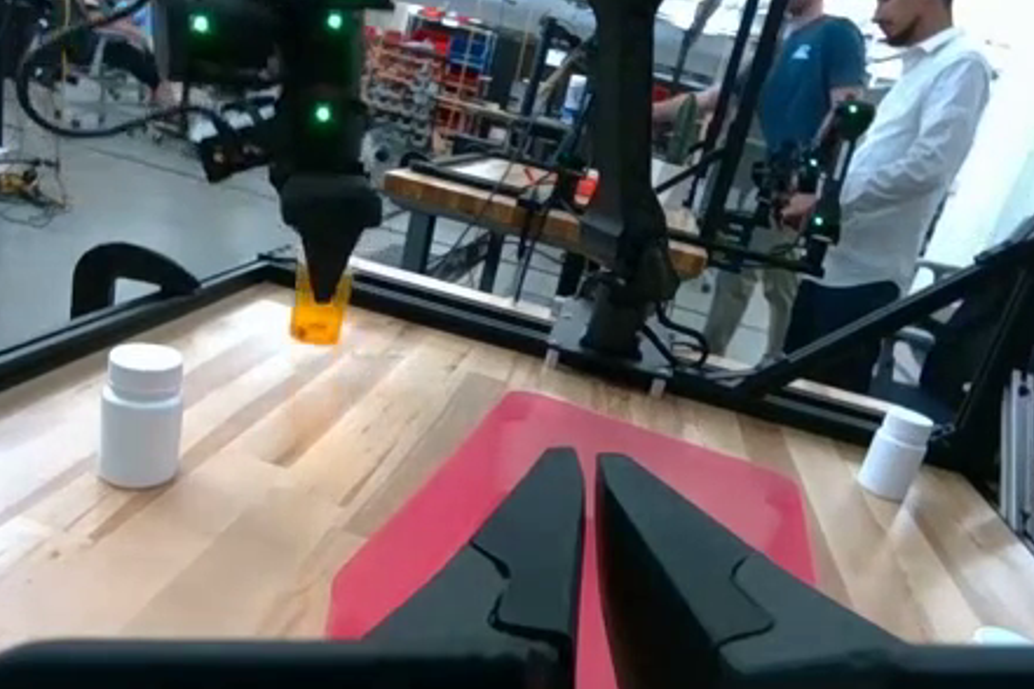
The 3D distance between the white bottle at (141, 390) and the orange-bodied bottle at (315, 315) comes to 201 mm.
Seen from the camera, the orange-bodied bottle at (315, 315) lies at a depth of 581 mm.
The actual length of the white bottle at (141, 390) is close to 76 mm.
